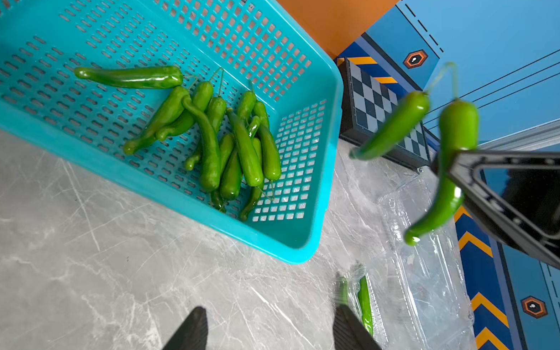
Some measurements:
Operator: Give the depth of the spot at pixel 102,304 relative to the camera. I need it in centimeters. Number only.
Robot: 20.0
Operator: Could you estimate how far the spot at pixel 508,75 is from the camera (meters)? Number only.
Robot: 0.568
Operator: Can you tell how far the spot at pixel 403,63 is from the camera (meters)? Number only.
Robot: 0.551
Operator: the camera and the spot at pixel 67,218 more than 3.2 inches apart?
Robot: yes
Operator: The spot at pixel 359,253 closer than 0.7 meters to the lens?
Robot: yes
